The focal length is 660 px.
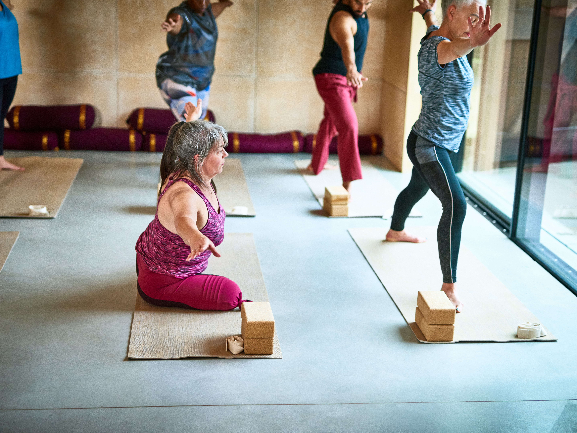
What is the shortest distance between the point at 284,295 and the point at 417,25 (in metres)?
3.18

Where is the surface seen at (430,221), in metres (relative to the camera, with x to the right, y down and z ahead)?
(0.99, 0.03, 4.60)

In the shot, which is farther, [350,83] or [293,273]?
[350,83]

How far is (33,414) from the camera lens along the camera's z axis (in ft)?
7.60

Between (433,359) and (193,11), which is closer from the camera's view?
(433,359)

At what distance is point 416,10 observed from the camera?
3747 millimetres

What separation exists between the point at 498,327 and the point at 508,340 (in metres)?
0.12

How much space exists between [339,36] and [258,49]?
1981mm

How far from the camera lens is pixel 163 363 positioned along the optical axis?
8.76ft

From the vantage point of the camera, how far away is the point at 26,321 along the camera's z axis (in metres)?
2.98

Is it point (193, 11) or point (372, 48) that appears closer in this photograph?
point (193, 11)

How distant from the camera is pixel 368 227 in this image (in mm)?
4399

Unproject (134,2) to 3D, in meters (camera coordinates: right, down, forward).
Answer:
(-1.46, -2.02, 6.20)

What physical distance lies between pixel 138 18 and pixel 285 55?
4.78ft

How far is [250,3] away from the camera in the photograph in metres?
6.32

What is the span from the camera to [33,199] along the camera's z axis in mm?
4673

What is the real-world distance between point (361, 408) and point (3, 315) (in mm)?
1704

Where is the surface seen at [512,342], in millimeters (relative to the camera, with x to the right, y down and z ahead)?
(1009, 567, 2959)

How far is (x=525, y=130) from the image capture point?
13.5 ft

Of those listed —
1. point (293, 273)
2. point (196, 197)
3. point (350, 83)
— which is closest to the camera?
point (196, 197)

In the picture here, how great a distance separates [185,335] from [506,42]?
10.7 feet

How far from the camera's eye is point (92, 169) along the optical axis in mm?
5587

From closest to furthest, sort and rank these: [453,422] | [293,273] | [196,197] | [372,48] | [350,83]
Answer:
[453,422] → [196,197] → [293,273] → [350,83] → [372,48]
